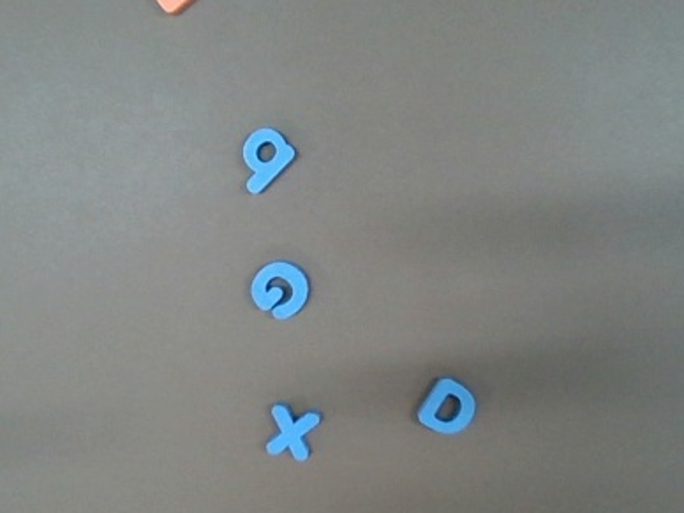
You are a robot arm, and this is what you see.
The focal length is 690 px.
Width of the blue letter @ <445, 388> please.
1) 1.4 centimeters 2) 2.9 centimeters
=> 2
